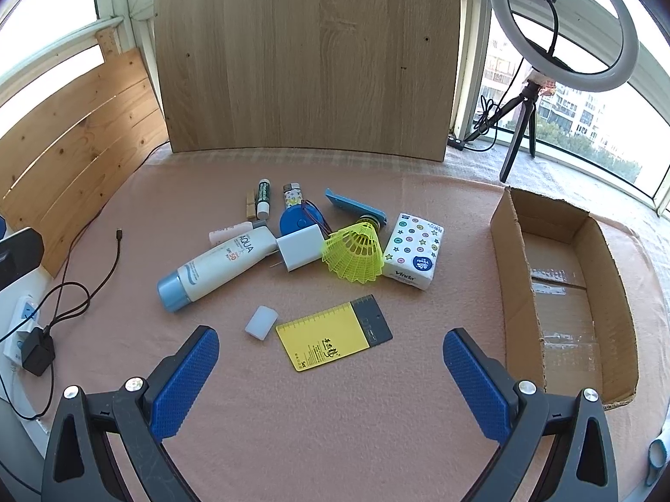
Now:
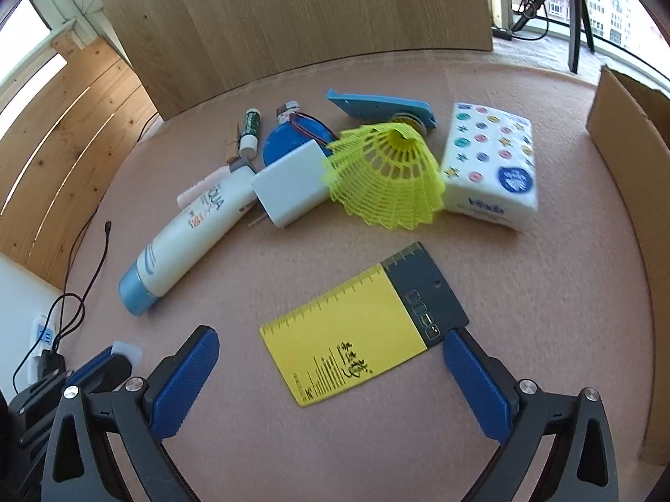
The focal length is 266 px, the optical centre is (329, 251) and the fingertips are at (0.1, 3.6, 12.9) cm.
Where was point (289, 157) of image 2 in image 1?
[301, 231]
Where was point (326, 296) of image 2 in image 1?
[318, 314]
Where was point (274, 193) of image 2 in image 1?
[289, 251]
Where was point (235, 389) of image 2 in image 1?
[253, 363]
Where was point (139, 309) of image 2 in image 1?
[175, 308]
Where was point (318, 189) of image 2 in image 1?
[315, 253]
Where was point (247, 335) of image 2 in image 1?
[263, 332]
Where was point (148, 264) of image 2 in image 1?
[191, 277]
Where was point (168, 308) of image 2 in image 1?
[197, 310]
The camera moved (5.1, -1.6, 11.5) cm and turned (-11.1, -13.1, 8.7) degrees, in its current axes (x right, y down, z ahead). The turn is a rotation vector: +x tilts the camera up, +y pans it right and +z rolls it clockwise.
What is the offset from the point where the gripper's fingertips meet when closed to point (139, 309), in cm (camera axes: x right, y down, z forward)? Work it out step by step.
In image 1: (175, 308)
Lens distortion: too large to triangulate
Estimated depth ≈ 16.2 cm
Right of the camera ≈ -14.6 cm
Down from the camera ≈ 4.5 cm
From the fingertips = (right, down, depth) - fingertips = (-14.6, 4.5, 16.2) - (0.1, 3.6, 12.9) = (-14.7, 0.9, 3.3) cm
Between the fingers? no
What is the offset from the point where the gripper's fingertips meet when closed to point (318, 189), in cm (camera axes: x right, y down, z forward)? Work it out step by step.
In image 1: (315, 253)
Lens distortion: small
Without the rotation = (315, 253) rotated by (11.1, 13.1, -8.7) degrees = (373, 198)
Disparity in x = 373 - 318 = 55 px
Pixels from centre = 373 - 329 = 44 px
Depth = (focal length × move right - pixels from centre × move ahead) / disparity = (266 × 5.1 - 44 × 11.5) / 55 = (1356.6 - 506) / 55 = 850.6 / 55 = 15.5 cm
Right of the camera = (x - centre x) × depth / focal length = (318 - 329) × 15.5 / 266 = -0.6 cm
Down from the camera = (y - centre y) × depth / focal length = (189 - 251) × 15.5 / 266 = -3.6 cm
From the fingertips = (right, down, depth) - fingertips = (-0.6, -3.6, 15.5) - (0.1, 3.6, 12.9) = (-0.7, -7.2, 2.6) cm
Between the fingers? no
